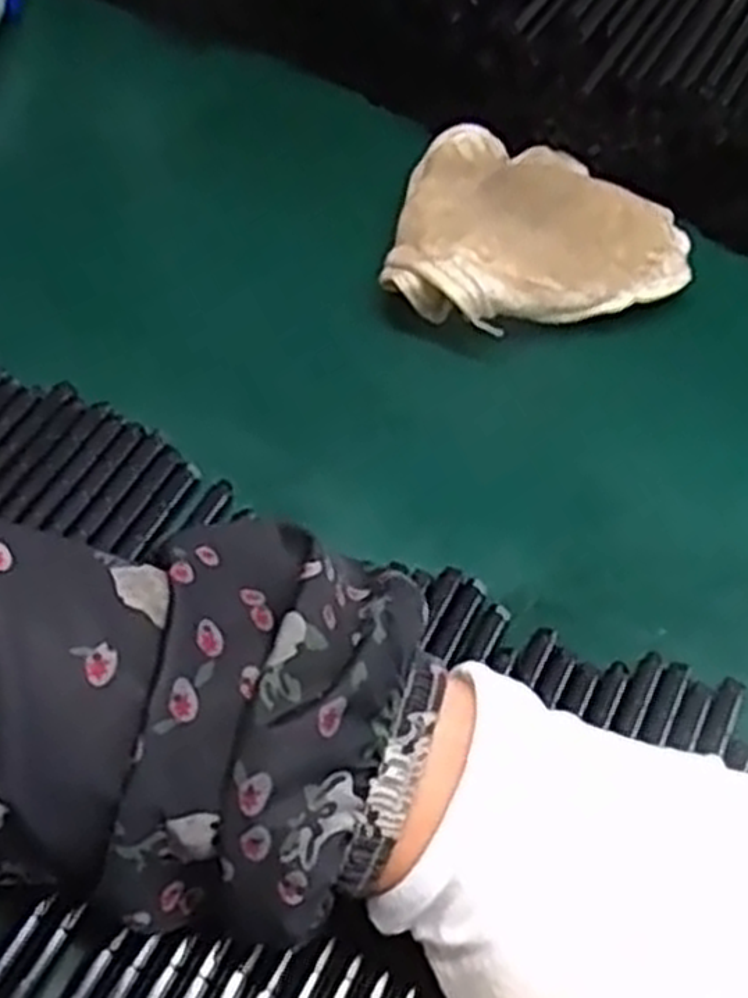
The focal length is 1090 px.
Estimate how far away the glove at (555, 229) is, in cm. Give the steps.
Edges: (379, 274), (692, 272)
True size ≈ 11.8 cm
Apparent size = √((692 - 379)² + (274 - 272)²) = 313 px
Depth = focal length × true size / apparent size = 1090 × 11.8 / 313 = 41.1 cm
